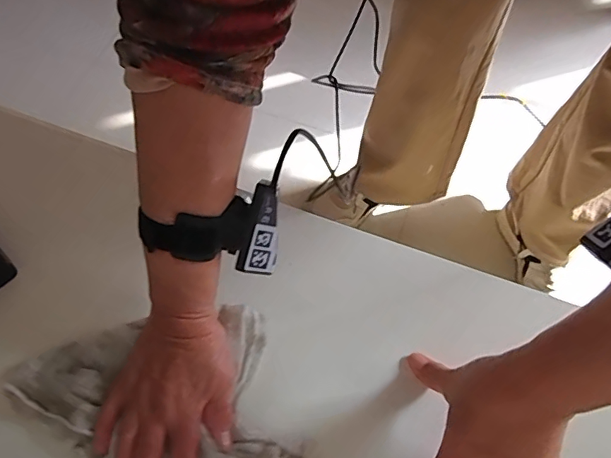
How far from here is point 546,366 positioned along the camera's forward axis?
0.296 m

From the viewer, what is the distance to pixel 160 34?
0.804 feet

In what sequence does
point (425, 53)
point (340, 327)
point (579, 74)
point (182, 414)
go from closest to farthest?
point (182, 414)
point (340, 327)
point (425, 53)
point (579, 74)

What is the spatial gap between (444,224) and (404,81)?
17.22 inches

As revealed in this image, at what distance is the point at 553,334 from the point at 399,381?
148 millimetres

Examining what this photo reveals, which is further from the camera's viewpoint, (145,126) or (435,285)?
(435,285)

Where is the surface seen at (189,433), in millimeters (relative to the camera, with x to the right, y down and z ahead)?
(-89, 157, 352)

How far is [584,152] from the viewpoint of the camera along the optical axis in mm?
660

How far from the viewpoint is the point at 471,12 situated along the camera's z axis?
54.9cm

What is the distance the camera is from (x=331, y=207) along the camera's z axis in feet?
2.955

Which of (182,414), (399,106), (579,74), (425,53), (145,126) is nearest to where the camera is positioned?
(145,126)

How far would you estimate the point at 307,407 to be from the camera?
401 millimetres

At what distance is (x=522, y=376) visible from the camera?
309mm

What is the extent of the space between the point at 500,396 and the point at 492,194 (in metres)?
0.715

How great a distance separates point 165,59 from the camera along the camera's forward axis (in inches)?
9.80

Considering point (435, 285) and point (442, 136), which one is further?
point (442, 136)

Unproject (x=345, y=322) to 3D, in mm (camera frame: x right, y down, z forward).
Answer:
(36, 88, 452)

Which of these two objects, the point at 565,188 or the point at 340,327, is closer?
the point at 340,327

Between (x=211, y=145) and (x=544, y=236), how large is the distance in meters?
0.660

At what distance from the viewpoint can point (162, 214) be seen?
318 millimetres

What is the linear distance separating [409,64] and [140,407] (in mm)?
495

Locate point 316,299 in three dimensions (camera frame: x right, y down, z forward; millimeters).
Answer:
(9, 69, 463)

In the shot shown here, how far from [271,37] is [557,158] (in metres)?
0.612
